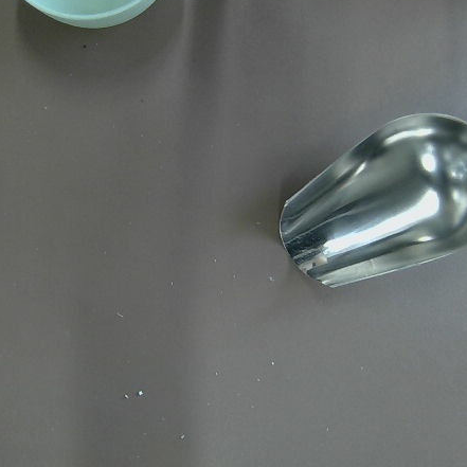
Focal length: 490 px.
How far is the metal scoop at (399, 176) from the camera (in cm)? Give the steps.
Actual size ≈ 9.9 cm
Edges: (384, 125), (425, 262)
Size in pixels = √((425 - 384)² + (262 - 125)²) = 143 px
Depth = focal length · actual size / size in pixels = 490 · 9.9 / 143 = 33.9 cm
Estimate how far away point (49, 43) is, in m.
0.396
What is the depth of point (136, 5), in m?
0.341
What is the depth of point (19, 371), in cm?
38.1
